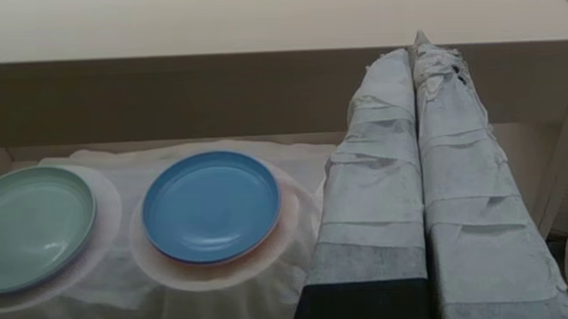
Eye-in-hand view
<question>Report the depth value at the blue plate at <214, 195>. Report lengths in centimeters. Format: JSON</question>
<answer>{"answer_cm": 83.1}</answer>
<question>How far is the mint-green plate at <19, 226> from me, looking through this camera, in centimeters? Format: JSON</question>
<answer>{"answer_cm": 78.5}</answer>
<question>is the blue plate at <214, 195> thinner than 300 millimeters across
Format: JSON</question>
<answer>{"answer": true}</answer>
